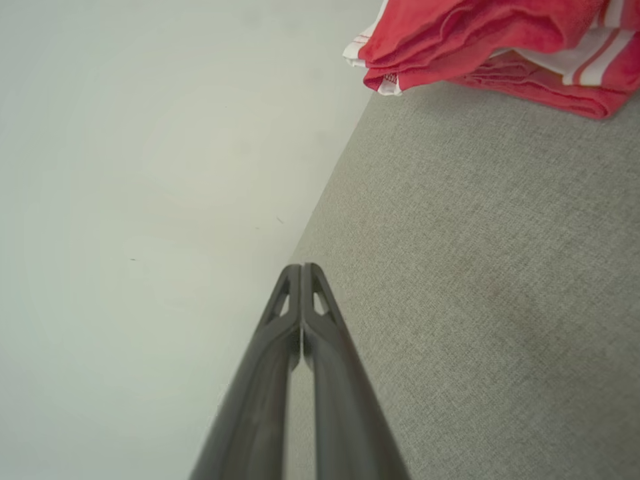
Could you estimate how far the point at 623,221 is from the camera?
139 millimetres

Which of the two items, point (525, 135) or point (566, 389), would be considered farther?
point (525, 135)

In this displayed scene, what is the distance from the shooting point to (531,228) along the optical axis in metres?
0.17

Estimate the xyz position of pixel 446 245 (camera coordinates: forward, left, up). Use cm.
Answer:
(22.3, -8.6, -0.4)

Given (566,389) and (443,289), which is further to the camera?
(443,289)

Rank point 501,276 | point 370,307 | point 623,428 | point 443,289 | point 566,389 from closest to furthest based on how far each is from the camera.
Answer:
1. point 623,428
2. point 566,389
3. point 501,276
4. point 443,289
5. point 370,307

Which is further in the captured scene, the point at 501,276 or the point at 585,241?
the point at 501,276

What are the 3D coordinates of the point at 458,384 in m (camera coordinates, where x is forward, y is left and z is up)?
(0.178, -0.078, -0.081)

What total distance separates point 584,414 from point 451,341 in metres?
0.07

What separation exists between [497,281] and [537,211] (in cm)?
4.3

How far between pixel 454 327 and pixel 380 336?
0.223 feet

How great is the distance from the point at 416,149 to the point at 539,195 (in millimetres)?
129

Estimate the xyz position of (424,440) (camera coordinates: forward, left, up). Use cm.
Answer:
(18.3, -6.2, -11.7)

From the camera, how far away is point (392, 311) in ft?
0.81

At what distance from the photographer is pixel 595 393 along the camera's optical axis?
0.411 feet

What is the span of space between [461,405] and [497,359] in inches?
1.28

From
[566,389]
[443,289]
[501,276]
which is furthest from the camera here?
[443,289]

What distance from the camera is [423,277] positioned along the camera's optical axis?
23.1 centimetres

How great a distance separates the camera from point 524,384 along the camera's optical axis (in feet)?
0.49

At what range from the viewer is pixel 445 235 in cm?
22.8

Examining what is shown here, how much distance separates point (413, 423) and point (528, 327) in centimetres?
9.0

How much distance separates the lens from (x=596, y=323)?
134 millimetres

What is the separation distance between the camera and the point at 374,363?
242 mm
